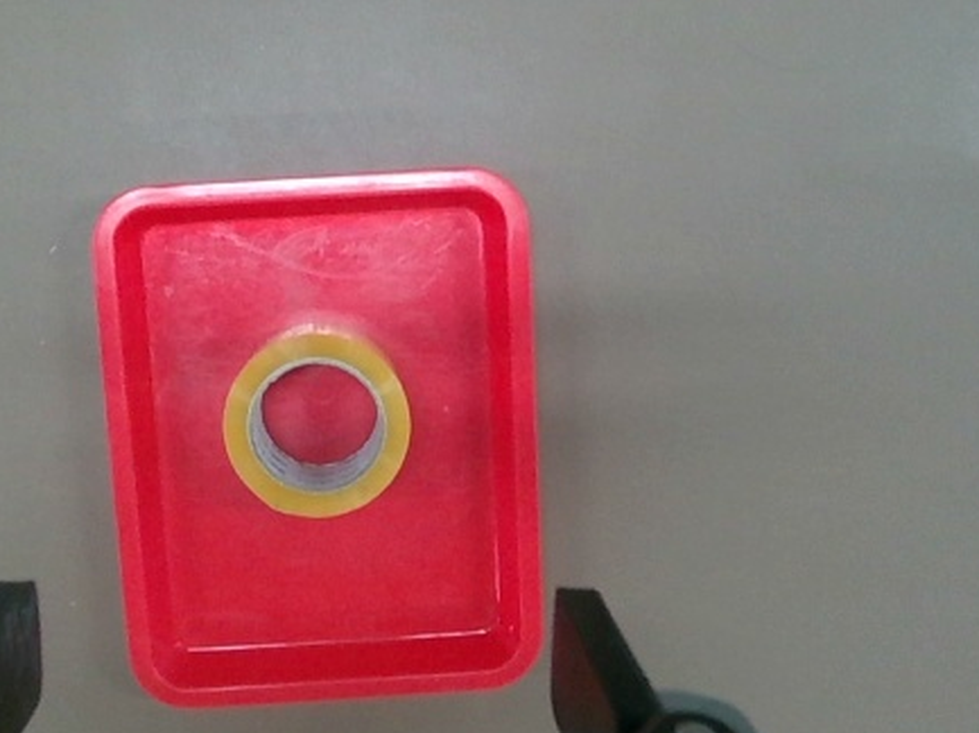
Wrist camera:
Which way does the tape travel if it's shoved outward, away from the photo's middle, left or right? Left.
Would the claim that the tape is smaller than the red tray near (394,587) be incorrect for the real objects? No.
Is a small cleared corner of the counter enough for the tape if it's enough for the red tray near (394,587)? Yes.
